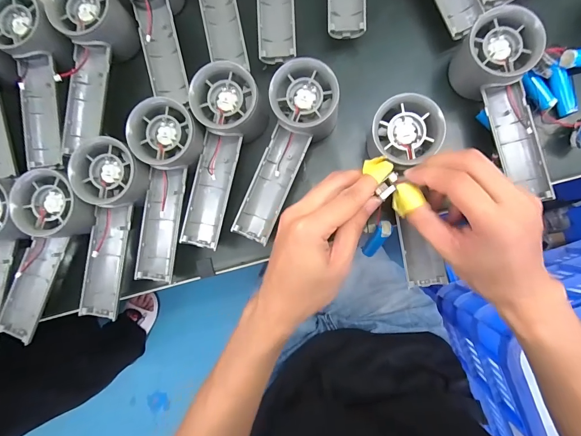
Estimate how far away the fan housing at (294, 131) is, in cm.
30.0
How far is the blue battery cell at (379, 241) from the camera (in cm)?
30.7
